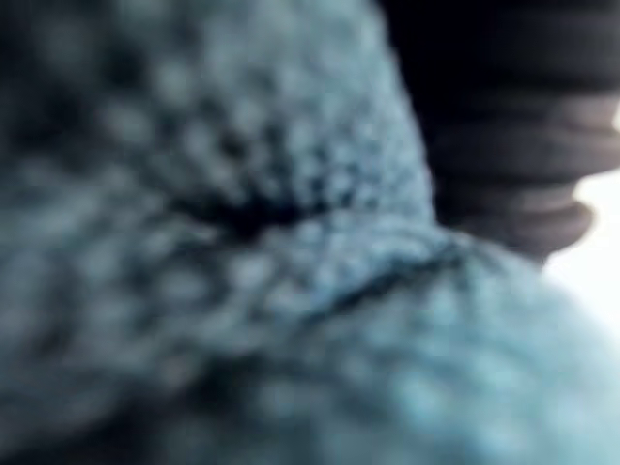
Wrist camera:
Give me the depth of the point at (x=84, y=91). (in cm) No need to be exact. Around 4 cm.
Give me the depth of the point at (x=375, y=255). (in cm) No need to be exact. Around 7 cm.
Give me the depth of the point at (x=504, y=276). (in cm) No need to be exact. Around 8 cm.
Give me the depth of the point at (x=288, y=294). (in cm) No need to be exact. Around 6 cm.
